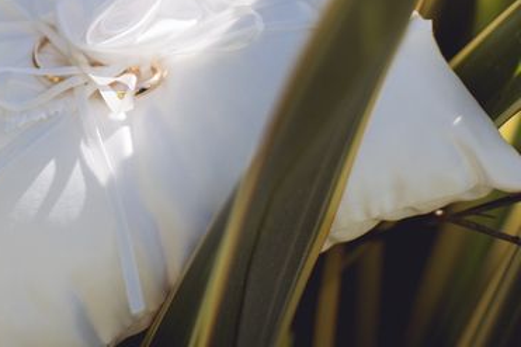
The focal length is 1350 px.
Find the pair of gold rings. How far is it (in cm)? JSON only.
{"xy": [134, 70], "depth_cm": 47.3}
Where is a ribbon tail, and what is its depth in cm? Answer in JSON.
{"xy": [115, 205], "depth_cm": 44.6}
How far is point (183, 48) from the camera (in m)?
0.474
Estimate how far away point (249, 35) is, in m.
0.469
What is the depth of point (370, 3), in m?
0.353
